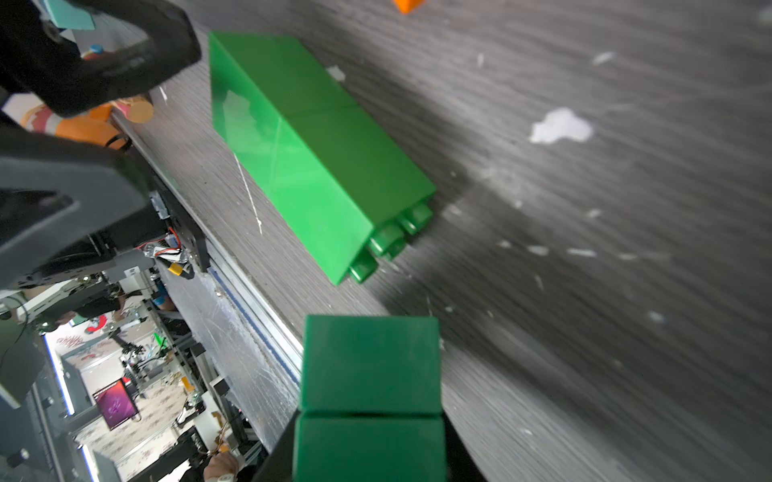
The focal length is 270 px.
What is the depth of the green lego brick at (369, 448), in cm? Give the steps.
Actual span ≈ 3.3 cm
Opposite edges: (294, 448), (444, 448)
Span in pixels = 444 - 294 = 150 px
Depth = focal length · actual span / span in pixels = 270 · 3.3 / 150 = 5.9 cm
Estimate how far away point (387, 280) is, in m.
0.120
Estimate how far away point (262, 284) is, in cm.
23.5
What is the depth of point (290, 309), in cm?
21.2
